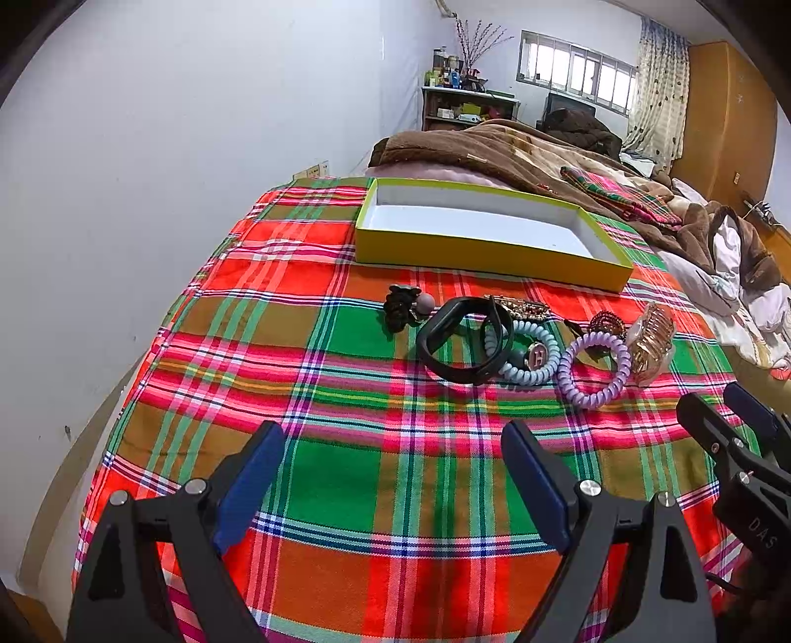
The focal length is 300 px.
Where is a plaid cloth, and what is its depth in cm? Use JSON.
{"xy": [345, 485], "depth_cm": 13.4}
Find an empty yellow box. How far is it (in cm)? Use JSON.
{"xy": [487, 254], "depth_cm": 24.2}
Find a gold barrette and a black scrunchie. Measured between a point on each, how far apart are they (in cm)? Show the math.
Gold barrette: at (519, 307), depth ≈ 21.8 cm
Black scrunchie: at (402, 307), depth ≈ 20.6 cm
Offset across the image ≈ 9.1 cm
Depth offset = 21.8 - 20.6 = 1.2 cm
Total distance = sqrt(offset across the image^2 + depth offset^2) = sqrt(9.1^2 + 1.2^2) = 9.2 cm
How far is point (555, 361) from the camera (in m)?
0.179
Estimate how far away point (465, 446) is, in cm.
14.8
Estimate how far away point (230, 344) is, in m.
0.194
